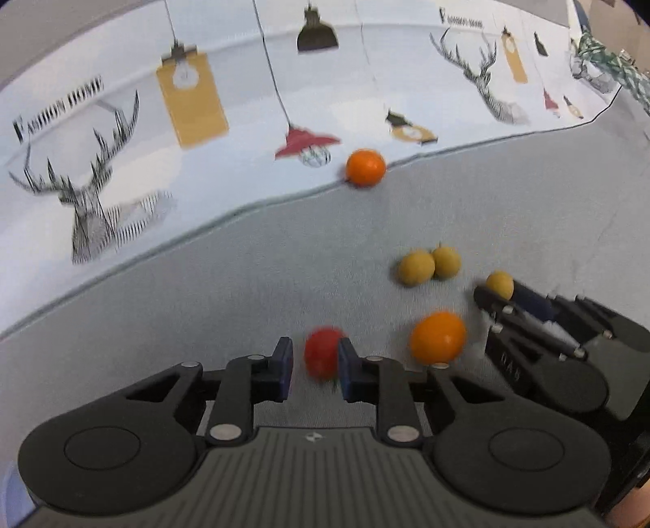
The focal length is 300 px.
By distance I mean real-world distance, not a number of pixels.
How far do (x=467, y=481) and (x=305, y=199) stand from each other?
24.9 centimetres

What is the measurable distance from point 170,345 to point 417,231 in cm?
21.7

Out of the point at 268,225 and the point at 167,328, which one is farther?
the point at 268,225

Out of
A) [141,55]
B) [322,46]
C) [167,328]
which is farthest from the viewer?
[322,46]

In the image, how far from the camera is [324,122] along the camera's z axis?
0.331m

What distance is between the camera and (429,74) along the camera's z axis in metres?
0.365

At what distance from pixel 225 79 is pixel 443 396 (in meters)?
0.353

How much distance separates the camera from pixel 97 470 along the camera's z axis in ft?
0.123

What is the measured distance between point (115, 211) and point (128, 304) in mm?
115

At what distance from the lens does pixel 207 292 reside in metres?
0.213

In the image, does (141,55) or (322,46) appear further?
(322,46)

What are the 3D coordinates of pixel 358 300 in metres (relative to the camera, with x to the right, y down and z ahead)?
(0.029, 0.021, 0.214)

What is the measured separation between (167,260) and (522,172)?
0.418 m

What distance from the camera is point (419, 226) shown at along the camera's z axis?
9.95 inches

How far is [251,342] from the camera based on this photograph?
194mm

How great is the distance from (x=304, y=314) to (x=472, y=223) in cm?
18.1

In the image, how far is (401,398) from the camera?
0.076 meters

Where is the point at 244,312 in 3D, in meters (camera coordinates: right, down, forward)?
(-0.051, 0.029, 0.205)

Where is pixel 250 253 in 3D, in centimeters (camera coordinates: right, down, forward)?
(-5.2, -1.4, 23.3)

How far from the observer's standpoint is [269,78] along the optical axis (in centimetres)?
29.9

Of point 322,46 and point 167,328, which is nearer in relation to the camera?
point 167,328

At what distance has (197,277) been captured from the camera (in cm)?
21.9

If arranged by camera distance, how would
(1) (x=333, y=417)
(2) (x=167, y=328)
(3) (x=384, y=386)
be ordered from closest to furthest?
(3) (x=384, y=386) → (1) (x=333, y=417) → (2) (x=167, y=328)
